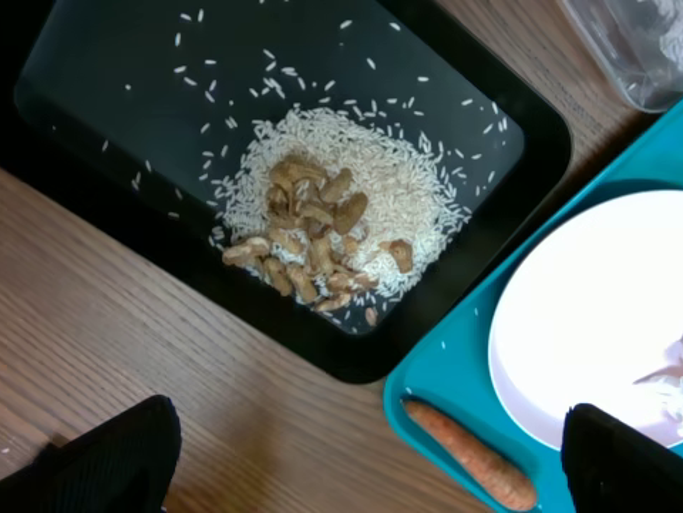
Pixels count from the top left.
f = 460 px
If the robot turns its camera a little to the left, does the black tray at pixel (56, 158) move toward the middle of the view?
Yes
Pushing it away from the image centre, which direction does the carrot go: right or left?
Right
